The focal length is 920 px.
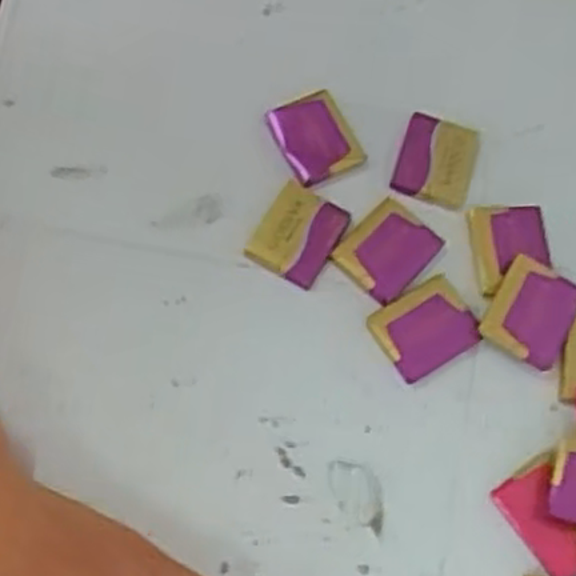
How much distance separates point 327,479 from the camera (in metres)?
0.35

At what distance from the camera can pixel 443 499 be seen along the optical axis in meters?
0.36

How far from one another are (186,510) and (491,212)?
178 mm

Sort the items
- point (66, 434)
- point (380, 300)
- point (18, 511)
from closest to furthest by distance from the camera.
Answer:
point (18, 511), point (66, 434), point (380, 300)

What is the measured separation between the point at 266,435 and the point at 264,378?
0.02 m

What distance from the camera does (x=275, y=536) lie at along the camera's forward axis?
344 mm

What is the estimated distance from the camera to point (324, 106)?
40.8 cm

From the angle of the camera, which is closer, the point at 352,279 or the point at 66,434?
the point at 66,434

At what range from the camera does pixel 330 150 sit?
0.40m

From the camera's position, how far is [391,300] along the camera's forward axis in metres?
0.38

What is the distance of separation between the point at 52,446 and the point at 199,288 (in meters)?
0.09

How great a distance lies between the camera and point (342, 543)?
0.35 m

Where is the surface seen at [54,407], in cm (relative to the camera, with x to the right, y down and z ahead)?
(-9.1, 4.6, 35.0)

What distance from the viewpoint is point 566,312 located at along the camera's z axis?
1.247 feet

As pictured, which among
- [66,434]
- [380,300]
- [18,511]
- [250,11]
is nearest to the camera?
[18,511]

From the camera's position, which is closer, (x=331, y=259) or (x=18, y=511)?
(x=18, y=511)

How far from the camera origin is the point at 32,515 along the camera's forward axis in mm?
308

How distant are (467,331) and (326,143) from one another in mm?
100

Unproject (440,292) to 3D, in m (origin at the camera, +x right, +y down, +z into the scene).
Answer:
(0.062, 0.002, 0.382)

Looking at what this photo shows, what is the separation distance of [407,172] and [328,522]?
152 millimetres

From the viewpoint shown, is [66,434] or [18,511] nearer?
[18,511]

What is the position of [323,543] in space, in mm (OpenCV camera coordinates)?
(12, 94, 345)

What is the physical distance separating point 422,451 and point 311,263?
8.6 centimetres
